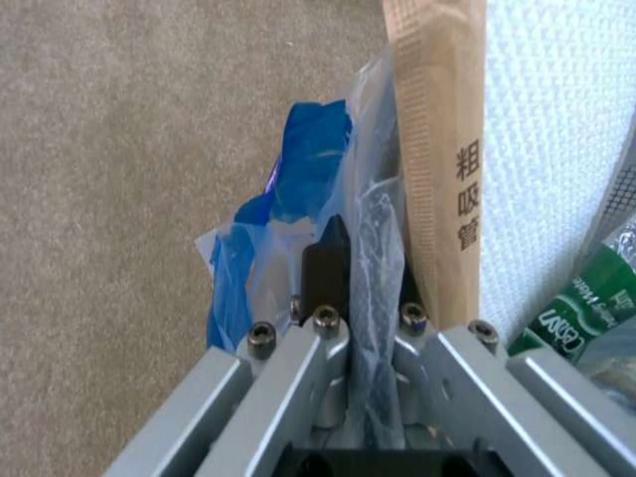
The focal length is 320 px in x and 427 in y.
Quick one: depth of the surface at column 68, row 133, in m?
0.386 meters or so.
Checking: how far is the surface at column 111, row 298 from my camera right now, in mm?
338 millimeters from the camera.
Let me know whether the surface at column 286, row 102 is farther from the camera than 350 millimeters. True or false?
true
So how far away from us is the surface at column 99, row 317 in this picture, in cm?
Looks like 32.9 centimeters.
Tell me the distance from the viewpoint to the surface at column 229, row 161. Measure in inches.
I'd estimate 16.5 inches.
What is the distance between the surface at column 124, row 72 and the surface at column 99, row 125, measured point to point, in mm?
Close to 72 millimeters.
